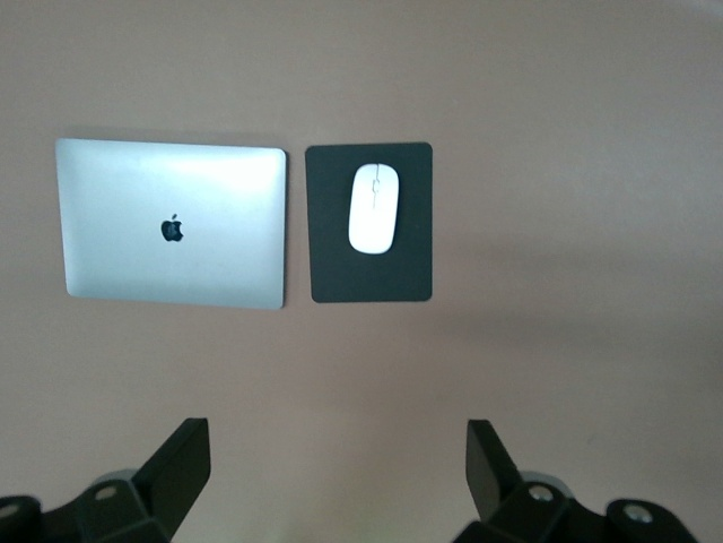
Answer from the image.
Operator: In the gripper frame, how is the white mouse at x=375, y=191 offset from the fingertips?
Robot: Right: 2.3 centimetres / up: 13.5 centimetres / forward: 40.7 centimetres
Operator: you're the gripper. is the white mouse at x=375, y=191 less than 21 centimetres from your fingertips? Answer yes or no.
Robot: No
